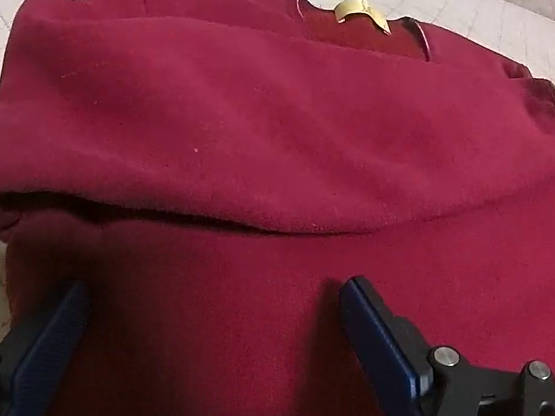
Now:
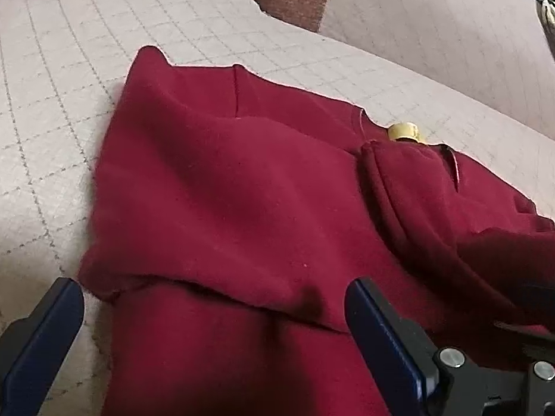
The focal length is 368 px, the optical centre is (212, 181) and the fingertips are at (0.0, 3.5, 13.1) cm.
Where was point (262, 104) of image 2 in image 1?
[177, 10]
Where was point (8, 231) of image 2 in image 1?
out of view
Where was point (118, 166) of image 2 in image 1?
[3, 101]
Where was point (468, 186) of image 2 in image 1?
[442, 55]
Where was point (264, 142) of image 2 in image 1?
[162, 37]
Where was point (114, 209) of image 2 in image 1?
out of view
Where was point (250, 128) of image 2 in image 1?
[144, 28]
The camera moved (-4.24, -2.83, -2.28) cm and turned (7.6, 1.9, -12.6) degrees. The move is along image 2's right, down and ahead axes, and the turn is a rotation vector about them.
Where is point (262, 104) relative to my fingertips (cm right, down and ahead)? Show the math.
Match in image 1: (177, 10)
Lens distortion: large, but it mostly cancels out here
With the camera's turn undone = (177, 10) rotated by (-7.6, -1.9, 12.6) degrees = (198, 61)
Parallax in x = 198 - 262 = -64 px
Pixels from centre = 198 - 212 = -14 px
Depth = (focal length * move right - pixels from centre * move ahead) / parallax = (368 * (-4.24) - (-14) * (-2.28)) / (-64) = (-1560.32 - 31.92) / (-64) = -1592.24 / (-64) = 24.9 cm
Right of the camera = (x - centre x) * depth / focal length = (262 - 212) * 24.9 / 368 = 3.4 cm
Down from the camera = (y - centre y) * depth / focal length = (104 - 181) * 24.9 / 368 = -5.2 cm
From the fingertips = (right, down, depth) - fingertips = (3.4, -5.2, 24.9) - (0.0, 3.5, 13.1) = (3.4, -8.7, 11.8) cm
Would the fingertips close on that exact spot? no
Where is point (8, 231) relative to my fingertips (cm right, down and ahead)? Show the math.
Match in image 1: out of view, so can't triangulate
Depth by eye: about 15.4 cm
Right of the camera: about -9.7 cm
Down from the camera: about 2.4 cm
From the fingertips = (right, down, depth) - fingertips = (-9.7, 2.4, 15.4) - (0.0, 3.5, 13.1) = (-9.7, -1.1, 2.3) cm
Would the fingertips close on that exact spot? no
